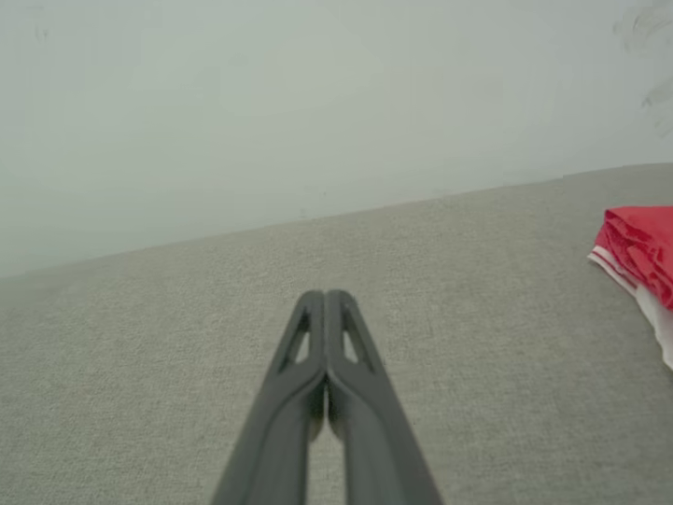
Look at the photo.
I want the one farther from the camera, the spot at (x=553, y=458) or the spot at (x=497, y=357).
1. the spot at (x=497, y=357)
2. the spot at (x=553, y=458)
1
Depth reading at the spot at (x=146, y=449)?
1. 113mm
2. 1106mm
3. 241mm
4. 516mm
3
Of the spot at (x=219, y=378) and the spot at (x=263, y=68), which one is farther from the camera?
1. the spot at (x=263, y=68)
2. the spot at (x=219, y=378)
1
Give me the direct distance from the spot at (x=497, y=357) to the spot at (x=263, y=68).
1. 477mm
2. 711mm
1
